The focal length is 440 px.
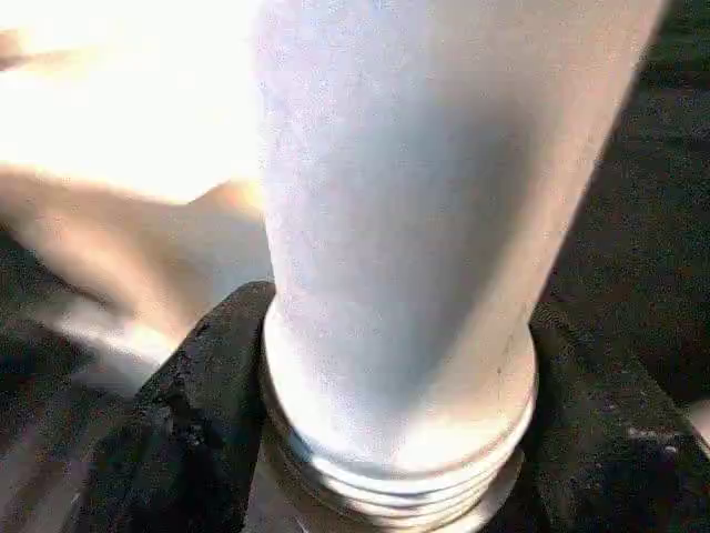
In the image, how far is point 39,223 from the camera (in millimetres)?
192

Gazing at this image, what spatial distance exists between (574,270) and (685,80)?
0.190 meters

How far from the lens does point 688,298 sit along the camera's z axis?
0.501ft

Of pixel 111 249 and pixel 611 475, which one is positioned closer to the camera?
pixel 611 475

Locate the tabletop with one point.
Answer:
(100, 101)

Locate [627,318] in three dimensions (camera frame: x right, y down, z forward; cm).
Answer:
(9.6, 1.6, 15.2)

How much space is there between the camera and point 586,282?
0.533 feet

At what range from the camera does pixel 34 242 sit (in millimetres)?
187

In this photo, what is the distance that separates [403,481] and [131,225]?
16.1 cm

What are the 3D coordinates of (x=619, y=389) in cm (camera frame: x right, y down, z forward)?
(4.0, 1.8, 6.6)

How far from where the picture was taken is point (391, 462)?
0.236ft

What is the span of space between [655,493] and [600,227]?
14.6cm

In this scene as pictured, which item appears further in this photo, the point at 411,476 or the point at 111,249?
the point at 111,249

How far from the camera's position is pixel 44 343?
157 mm

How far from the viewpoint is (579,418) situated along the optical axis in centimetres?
6.8

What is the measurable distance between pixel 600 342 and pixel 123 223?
18.1cm

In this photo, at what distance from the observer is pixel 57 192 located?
0.190 metres
